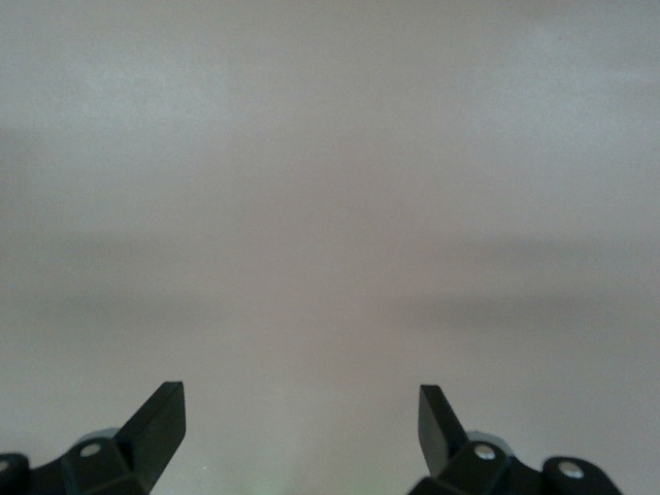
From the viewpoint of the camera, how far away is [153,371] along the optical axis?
550 mm

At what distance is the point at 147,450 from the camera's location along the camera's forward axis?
0.394 ft

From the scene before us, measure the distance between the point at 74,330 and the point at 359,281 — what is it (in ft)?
1.296

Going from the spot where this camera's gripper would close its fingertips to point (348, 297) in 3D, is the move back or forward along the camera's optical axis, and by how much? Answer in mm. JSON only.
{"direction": "forward", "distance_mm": 354}

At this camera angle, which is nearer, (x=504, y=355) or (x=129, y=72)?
(x=129, y=72)

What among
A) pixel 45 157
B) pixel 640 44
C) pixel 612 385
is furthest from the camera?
pixel 612 385

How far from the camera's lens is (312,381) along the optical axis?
0.544 m

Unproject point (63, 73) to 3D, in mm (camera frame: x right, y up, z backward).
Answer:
(-323, 211, -474)

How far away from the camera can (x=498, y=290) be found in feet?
1.670

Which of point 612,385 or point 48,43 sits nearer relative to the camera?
point 48,43

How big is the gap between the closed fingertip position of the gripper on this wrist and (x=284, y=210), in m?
0.356

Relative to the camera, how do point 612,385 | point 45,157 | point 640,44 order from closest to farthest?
point 640,44
point 45,157
point 612,385

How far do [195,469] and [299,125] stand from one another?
51.0cm

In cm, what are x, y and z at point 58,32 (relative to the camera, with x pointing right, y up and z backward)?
(-32.2, 25.4, -46.4)

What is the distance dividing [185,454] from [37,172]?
17.05 inches

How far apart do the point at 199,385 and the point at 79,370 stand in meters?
0.171

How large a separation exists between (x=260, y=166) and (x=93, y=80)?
8.79 inches

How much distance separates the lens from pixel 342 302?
0.520 meters

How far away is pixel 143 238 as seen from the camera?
20.19 inches

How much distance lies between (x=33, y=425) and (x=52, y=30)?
535 millimetres

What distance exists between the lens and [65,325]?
541 mm

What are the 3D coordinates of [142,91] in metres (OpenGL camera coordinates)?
(-0.228, 0.190, -0.476)

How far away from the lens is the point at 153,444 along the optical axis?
123 millimetres

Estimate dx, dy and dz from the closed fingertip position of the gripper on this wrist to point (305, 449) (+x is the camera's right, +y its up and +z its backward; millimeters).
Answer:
(-28, -227, -404)

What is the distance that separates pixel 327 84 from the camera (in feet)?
1.534

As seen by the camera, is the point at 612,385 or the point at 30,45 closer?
the point at 30,45

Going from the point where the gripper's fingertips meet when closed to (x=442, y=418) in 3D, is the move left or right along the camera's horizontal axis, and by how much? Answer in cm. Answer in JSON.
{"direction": "right", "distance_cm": 4.5}
